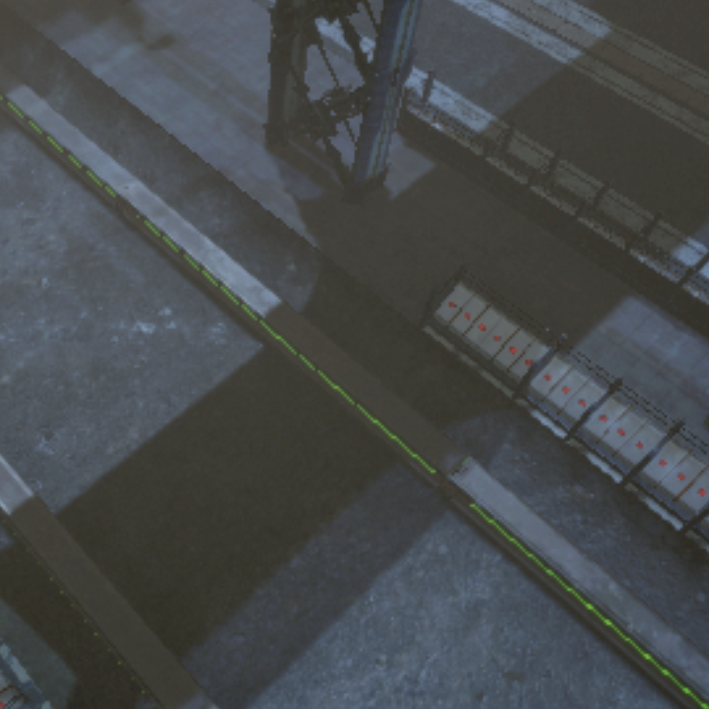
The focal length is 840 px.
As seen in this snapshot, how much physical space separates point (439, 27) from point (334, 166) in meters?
6.64

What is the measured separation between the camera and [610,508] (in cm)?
1678

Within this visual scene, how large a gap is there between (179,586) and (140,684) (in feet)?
6.21

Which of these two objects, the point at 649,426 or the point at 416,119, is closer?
the point at 649,426

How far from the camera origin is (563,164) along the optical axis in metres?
20.9

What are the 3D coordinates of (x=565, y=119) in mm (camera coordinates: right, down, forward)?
(4816, -5645, 21735)

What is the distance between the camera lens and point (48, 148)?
20.5 m

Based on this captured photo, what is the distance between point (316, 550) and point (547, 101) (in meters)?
12.7

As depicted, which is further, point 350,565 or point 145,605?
point 350,565

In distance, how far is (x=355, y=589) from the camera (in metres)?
15.8

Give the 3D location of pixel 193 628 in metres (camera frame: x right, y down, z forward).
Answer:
(-2.98, 4.99, 14.93)

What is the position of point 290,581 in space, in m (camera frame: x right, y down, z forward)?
(-1.29, 4.24, 15.70)

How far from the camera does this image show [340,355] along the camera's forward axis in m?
17.7

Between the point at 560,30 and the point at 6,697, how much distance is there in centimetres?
2071

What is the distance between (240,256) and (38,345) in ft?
16.7

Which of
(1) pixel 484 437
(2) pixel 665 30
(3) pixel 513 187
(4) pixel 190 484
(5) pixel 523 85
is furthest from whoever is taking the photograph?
(2) pixel 665 30

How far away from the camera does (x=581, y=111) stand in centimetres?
2195

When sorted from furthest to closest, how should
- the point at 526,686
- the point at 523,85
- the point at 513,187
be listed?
the point at 523,85 > the point at 513,187 > the point at 526,686

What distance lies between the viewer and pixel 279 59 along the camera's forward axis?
59.1 feet

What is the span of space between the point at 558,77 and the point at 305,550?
13.8m

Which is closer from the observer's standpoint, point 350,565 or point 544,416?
point 350,565

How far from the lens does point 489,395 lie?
1748 centimetres

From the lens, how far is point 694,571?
642 inches
